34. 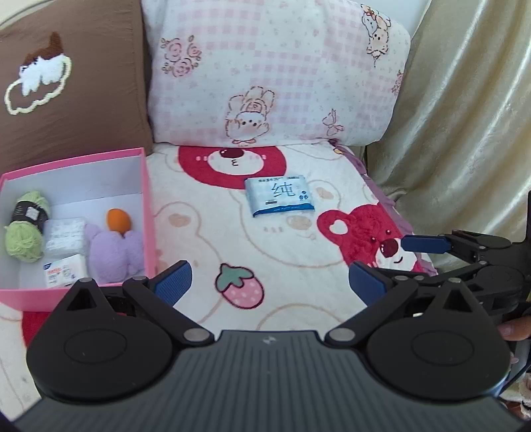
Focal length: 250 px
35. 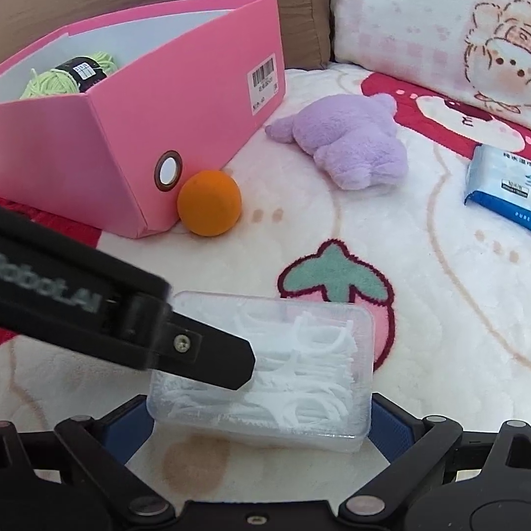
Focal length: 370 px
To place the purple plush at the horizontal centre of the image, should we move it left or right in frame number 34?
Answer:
Right
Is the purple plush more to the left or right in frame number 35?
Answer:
Right
